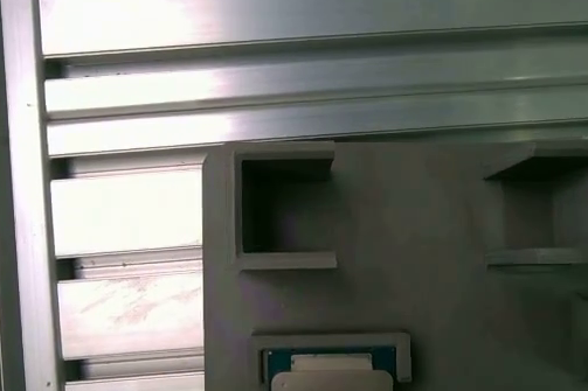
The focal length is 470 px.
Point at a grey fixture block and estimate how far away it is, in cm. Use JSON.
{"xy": [568, 197], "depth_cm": 16.7}
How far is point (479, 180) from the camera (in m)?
0.179
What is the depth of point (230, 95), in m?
0.184
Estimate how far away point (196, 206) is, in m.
0.183
